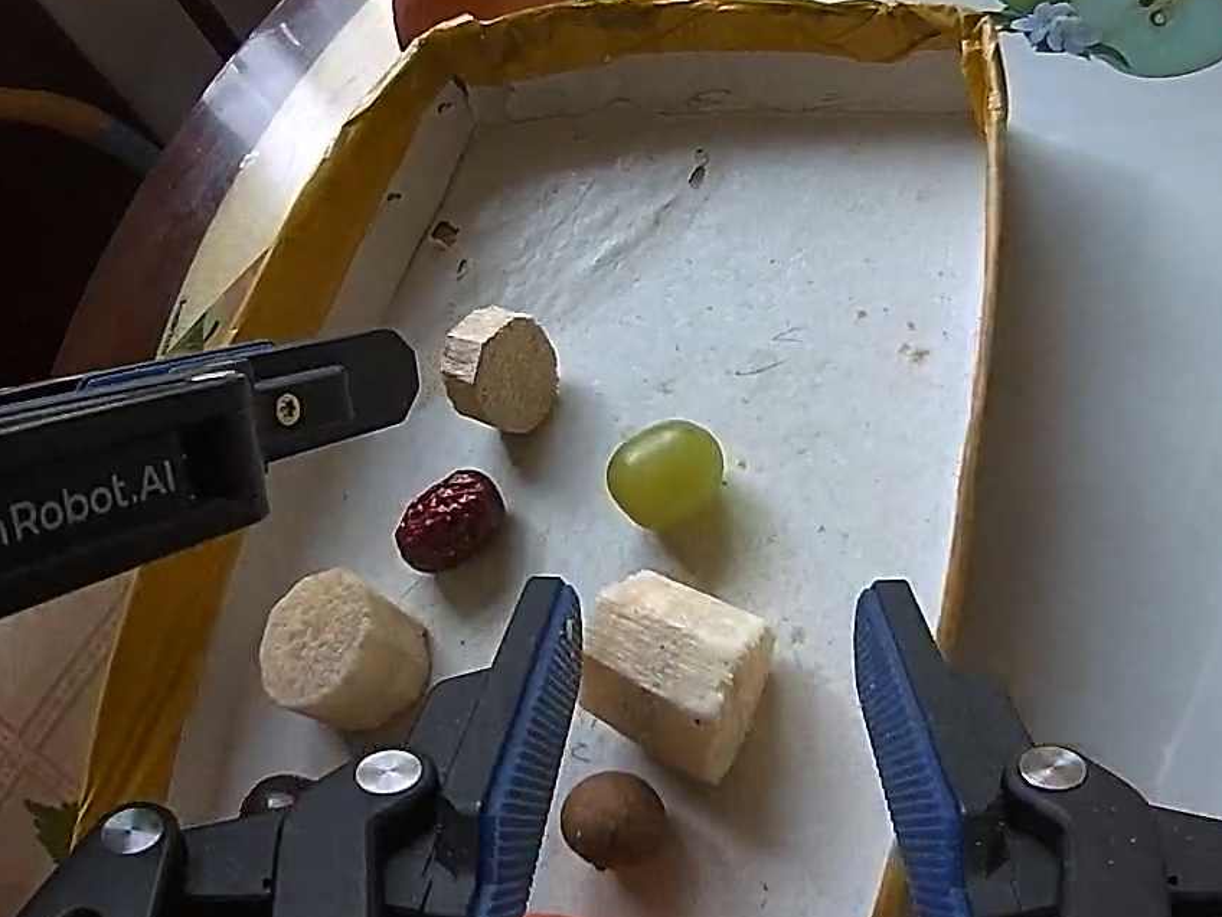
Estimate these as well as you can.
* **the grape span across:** 2.7 centimetres
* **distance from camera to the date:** 20.6 centimetres
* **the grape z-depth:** 19.7 centimetres
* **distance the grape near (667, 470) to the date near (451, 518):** 5.5 centimetres
